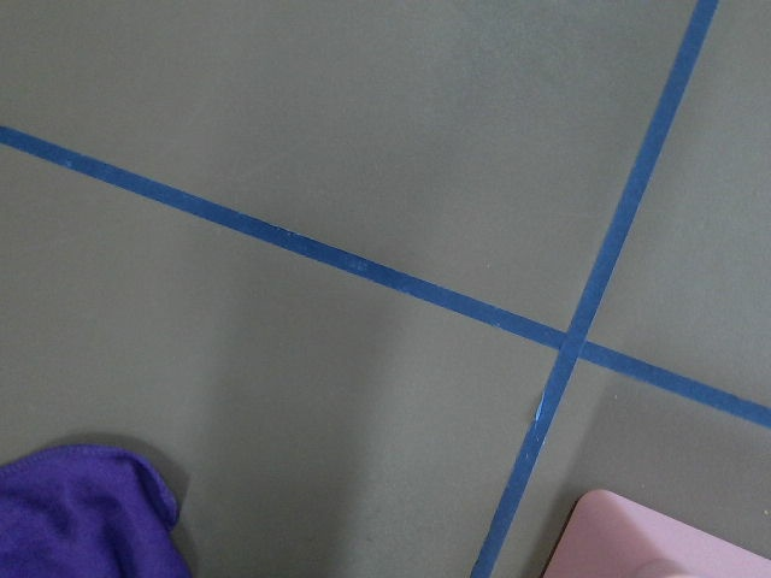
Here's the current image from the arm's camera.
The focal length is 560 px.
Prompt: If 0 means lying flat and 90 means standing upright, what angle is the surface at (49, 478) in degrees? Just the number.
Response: 14

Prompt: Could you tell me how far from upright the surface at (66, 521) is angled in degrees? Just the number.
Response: 72

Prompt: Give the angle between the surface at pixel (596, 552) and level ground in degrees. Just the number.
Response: 87

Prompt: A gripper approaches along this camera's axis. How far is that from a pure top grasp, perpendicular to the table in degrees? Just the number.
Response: 5

